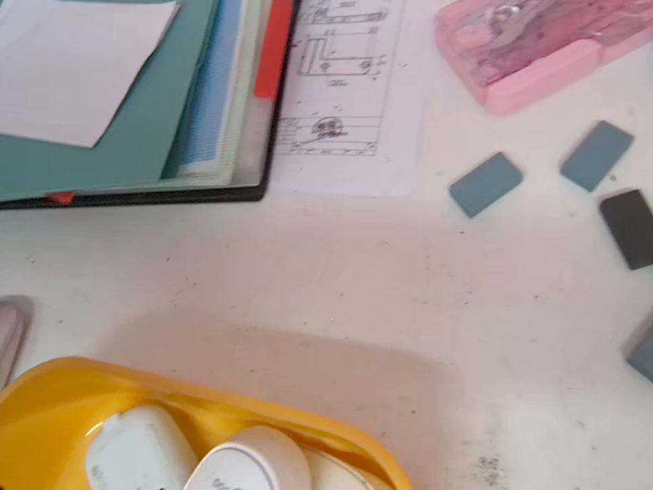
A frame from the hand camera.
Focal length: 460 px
Estimate the distance between the camera and the tabletop seen at [308, 307]. (Unit: centimetres) Leave out the unit.
31.8

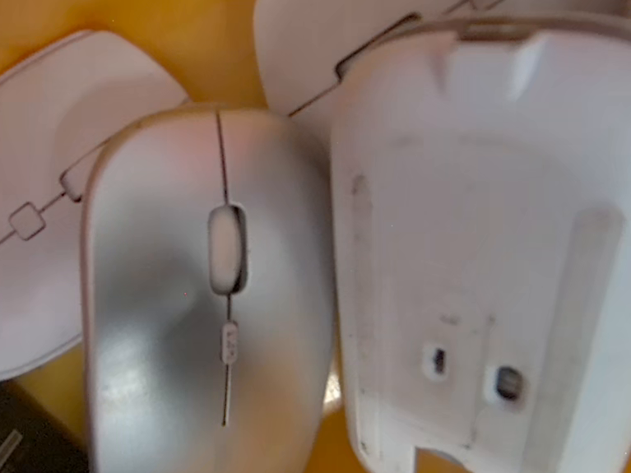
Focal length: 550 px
Estimate the distance between the camera and the upturned white mouse seen at [516, 298]. (Unit: centimetres) Leave out the unit.
10.5

